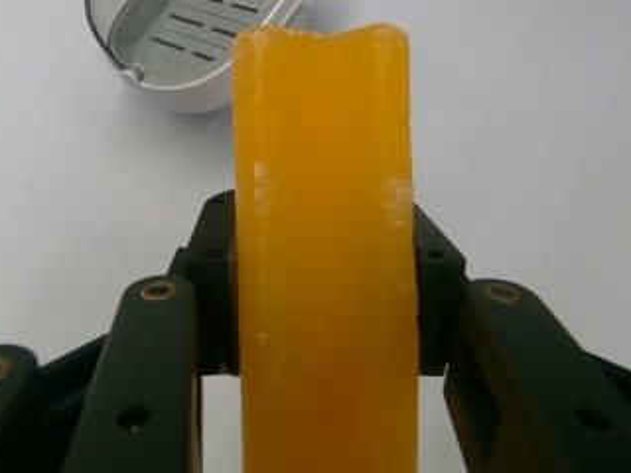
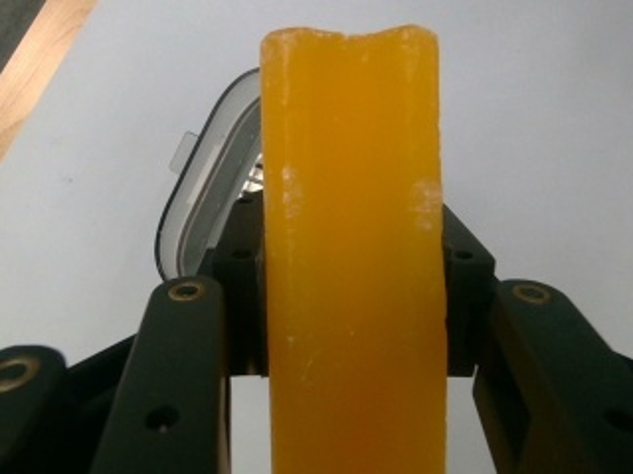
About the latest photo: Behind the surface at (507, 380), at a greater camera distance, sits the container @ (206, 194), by 13.4 cm.
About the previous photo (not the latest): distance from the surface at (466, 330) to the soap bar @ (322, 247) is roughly 2.9 cm
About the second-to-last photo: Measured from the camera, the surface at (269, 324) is 7.7 cm away.
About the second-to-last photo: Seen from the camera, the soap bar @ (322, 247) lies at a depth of 7.9 cm.
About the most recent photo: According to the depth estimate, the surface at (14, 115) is 31.1 cm from the camera.
